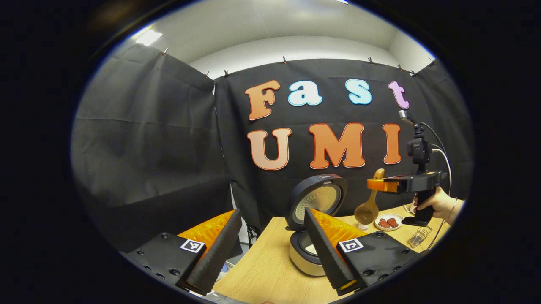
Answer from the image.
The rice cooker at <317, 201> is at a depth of three hundred sixty-eight millimetres.
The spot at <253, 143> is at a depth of nine hundred fifty-five millimetres.
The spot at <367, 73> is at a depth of six hundred thirty-three millimetres.
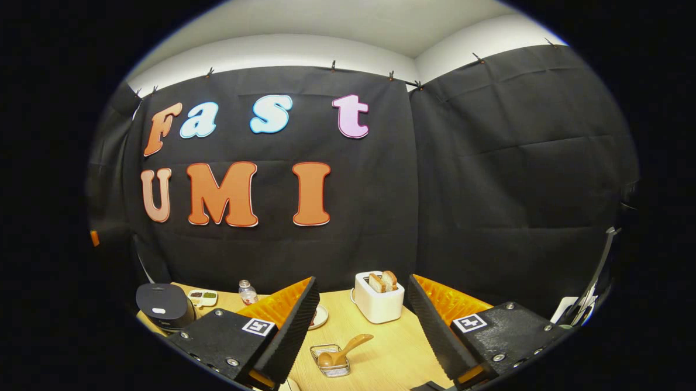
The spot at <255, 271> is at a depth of seven hundred twenty-three millimetres.
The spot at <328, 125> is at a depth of eight hundred ten millimetres.
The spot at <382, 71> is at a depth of one thousand one hundred thirteen millimetres.
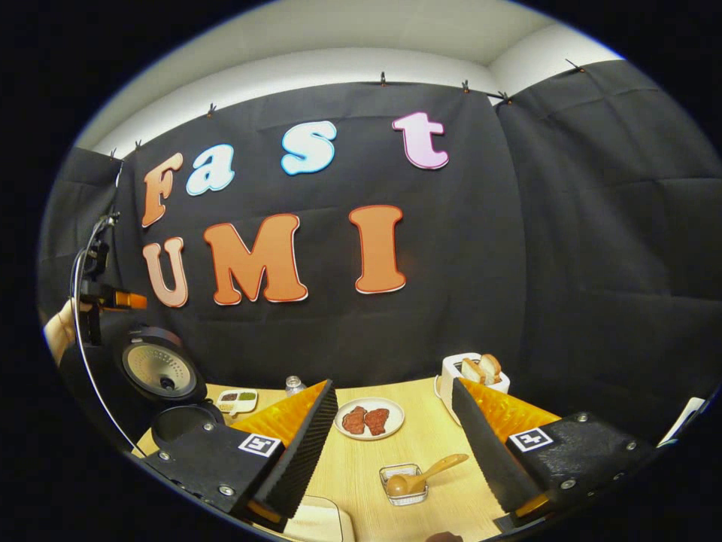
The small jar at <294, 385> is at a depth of five hundred thirty-one millimetres.
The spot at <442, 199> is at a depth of seven hundred twenty-eight millimetres.
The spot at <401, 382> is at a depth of eight hundred nine millimetres.
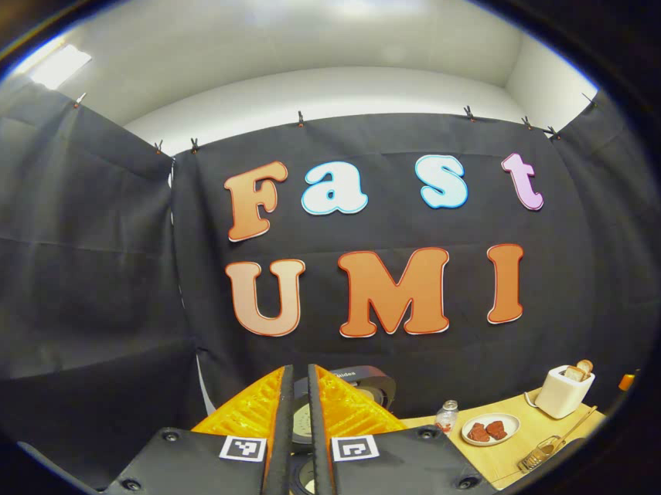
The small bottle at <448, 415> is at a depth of four hundred sixty-seven millimetres.
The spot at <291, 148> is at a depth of nine hundred twelve millimetres.
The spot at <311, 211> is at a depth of eight hundred fifty-five millimetres.
